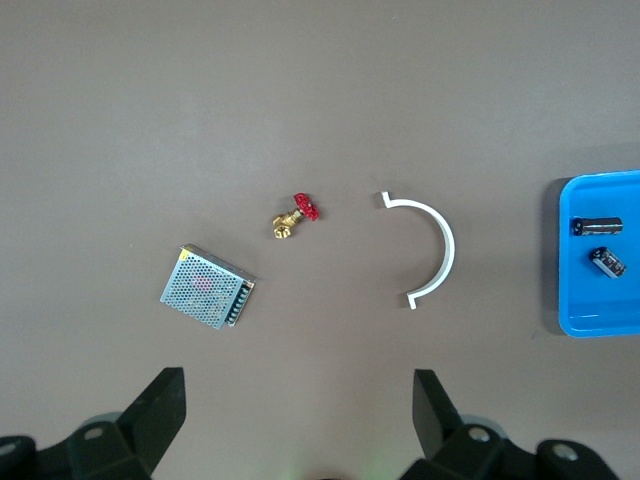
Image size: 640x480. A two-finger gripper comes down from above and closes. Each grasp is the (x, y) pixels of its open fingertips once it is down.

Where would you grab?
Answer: [[297, 212], [316, 198]]

